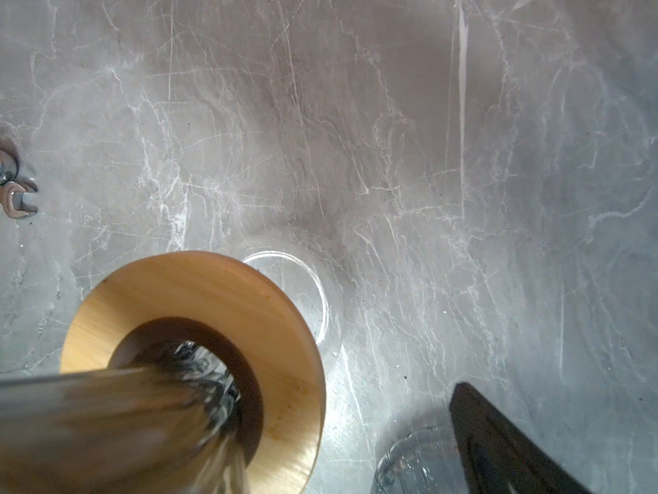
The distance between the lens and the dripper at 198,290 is 0.094 m.
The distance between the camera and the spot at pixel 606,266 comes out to 0.189 m.
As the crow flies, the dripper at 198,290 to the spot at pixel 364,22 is 0.202 m.
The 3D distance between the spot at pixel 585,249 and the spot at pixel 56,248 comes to 0.416 m.
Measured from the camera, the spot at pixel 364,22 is 0.192 m away.
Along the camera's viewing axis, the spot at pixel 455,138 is 0.192 m out.
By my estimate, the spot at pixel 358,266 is 0.209 m from the camera.
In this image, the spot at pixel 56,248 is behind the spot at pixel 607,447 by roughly 0.039 m.
